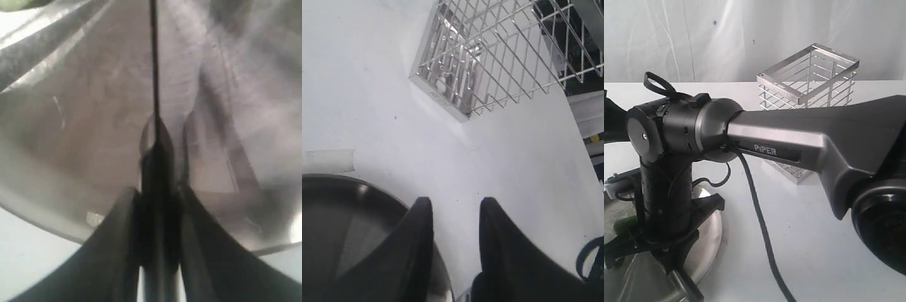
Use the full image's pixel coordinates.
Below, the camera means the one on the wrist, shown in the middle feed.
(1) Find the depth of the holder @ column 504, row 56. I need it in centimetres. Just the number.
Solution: 55.5
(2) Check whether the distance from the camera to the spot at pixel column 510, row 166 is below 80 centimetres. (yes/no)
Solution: yes
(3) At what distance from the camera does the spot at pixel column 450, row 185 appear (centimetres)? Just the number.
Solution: 36.2
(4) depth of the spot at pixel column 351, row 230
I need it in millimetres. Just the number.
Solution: 257
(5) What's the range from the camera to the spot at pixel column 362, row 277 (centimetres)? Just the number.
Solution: 7.1
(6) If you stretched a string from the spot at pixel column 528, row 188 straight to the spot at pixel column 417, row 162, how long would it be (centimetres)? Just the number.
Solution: 23.4
